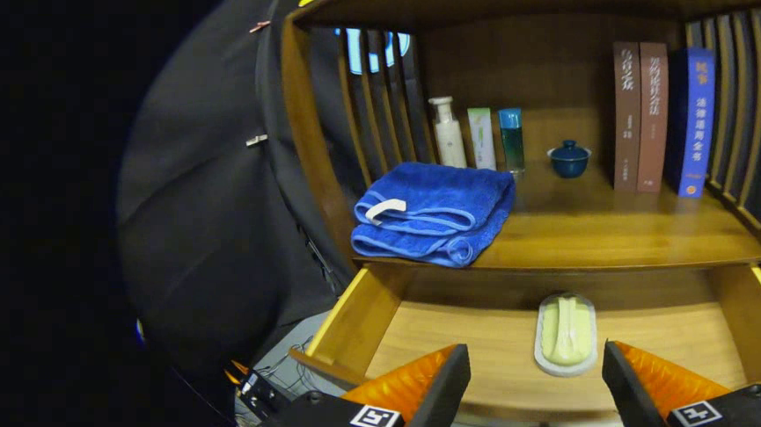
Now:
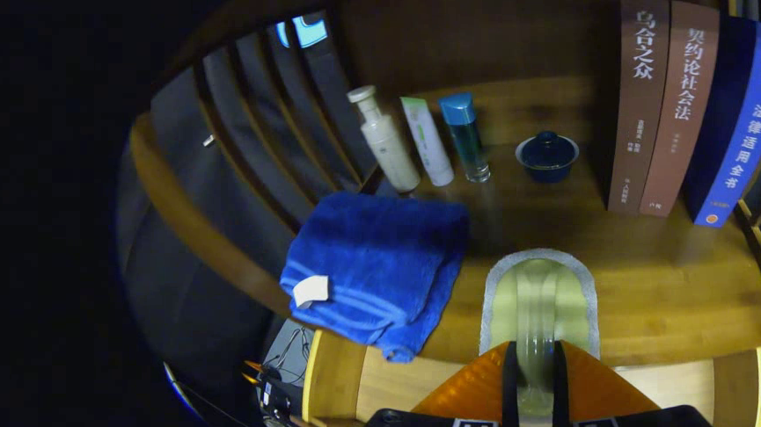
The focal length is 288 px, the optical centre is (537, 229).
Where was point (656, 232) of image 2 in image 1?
[653, 202]
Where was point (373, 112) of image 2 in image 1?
[447, 115]
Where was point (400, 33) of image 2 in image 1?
[467, 68]
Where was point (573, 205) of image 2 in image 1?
[589, 188]
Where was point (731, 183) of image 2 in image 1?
[696, 156]
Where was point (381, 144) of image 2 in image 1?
[449, 139]
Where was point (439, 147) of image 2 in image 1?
[491, 147]
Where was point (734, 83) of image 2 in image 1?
[683, 89]
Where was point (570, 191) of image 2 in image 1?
[586, 182]
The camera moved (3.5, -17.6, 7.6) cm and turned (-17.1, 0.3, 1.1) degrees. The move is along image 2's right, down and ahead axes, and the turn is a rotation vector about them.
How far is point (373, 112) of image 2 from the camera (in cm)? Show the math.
Same point in image 1: (447, 115)
Lens distortion: too large to triangulate
Depth by eye ≈ 27.5 cm
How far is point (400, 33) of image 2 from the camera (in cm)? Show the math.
Same point in image 1: (467, 68)
Lens distortion: too large to triangulate
Depth by eye ≈ 25.8 cm
